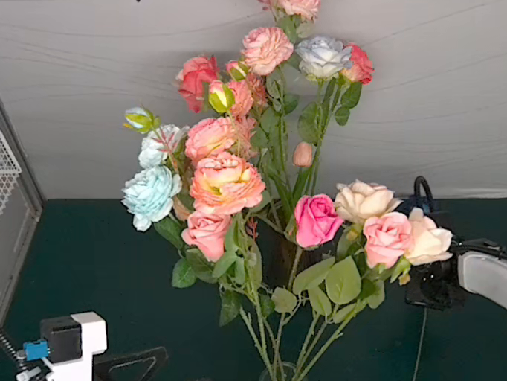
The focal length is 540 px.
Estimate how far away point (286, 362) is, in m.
0.745
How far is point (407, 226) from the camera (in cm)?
61.1
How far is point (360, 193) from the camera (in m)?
0.650
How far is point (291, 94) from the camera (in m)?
0.844
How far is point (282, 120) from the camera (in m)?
0.848
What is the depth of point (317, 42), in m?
0.791
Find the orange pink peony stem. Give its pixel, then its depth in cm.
(224, 184), 55.9 cm
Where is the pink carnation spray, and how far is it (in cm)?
(248, 91), 80.2 cm
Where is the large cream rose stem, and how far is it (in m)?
(430, 245), 0.617 m
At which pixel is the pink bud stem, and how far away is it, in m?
(302, 156), 0.903 m
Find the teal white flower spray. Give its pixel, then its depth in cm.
(150, 196), 59.6 cm
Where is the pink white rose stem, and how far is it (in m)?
(388, 236), 0.591 m
